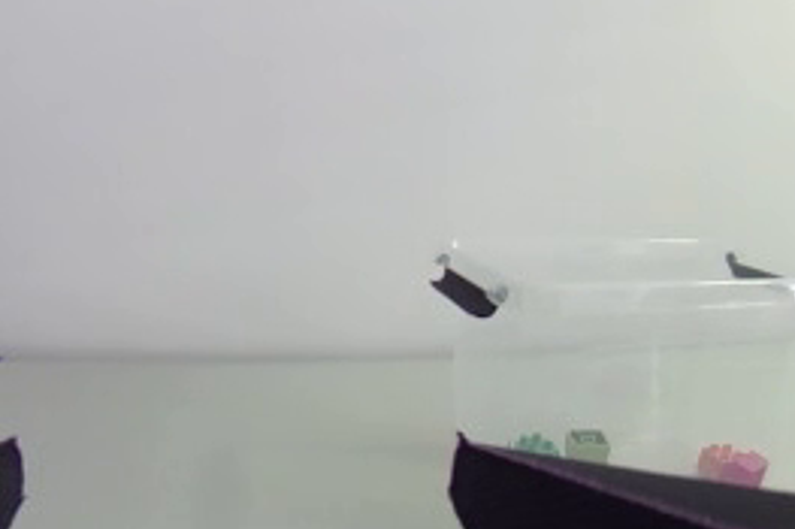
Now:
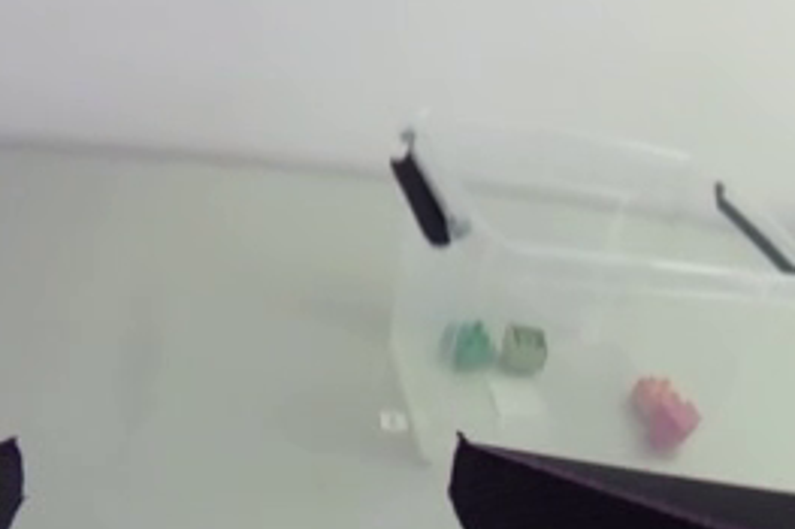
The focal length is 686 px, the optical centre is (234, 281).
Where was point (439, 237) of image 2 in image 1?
[484, 311]
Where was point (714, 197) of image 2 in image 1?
[728, 266]
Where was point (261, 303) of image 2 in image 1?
[334, 455]
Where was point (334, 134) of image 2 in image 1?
[385, 317]
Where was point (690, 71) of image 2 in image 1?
[695, 195]
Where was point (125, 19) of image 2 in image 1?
[179, 230]
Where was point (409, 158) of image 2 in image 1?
[447, 274]
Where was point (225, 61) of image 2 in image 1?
[273, 262]
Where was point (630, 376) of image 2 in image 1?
[694, 424]
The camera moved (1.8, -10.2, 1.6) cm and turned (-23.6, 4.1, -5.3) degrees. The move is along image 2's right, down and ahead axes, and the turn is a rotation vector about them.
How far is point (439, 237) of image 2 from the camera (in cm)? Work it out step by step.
Same point in image 1: (484, 311)
Lens distortion: too large to triangulate
Depth ≈ 34.3 cm
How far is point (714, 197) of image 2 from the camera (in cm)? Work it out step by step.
Same point in image 1: (728, 266)
Lens distortion: too large to triangulate
Depth ≈ 44.4 cm
